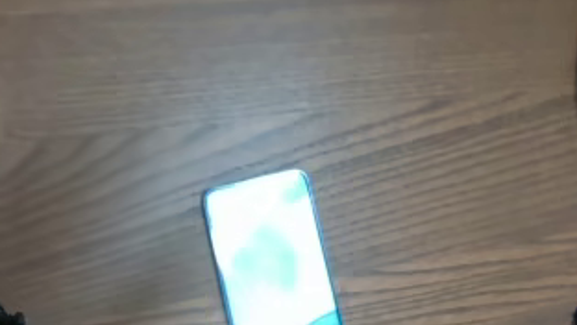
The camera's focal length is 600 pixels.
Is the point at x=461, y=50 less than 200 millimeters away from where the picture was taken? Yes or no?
no
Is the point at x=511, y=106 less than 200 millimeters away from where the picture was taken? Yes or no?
no
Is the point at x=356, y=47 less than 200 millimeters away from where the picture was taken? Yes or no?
no
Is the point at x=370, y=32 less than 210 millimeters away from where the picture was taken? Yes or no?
no
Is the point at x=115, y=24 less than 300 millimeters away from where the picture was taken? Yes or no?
no
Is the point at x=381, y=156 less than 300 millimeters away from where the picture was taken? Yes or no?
no
